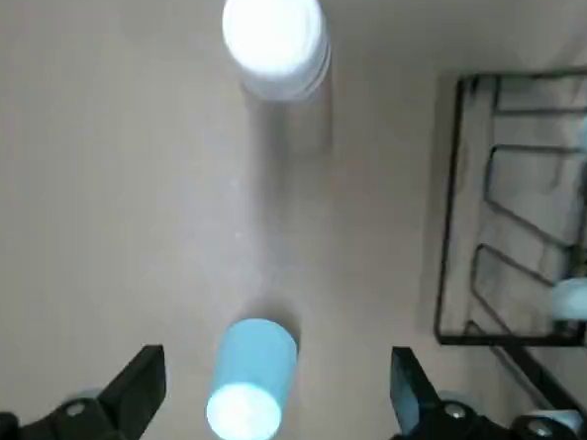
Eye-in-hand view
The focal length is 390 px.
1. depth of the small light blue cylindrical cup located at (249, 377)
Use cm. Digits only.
28.6
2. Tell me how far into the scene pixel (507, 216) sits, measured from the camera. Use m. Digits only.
0.319
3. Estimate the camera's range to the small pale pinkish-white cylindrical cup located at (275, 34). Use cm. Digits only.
22.1
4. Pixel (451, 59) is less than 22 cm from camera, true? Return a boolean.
False
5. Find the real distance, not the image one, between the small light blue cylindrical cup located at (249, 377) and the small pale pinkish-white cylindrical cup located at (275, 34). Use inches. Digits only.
9.3
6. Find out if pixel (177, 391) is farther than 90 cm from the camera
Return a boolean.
False
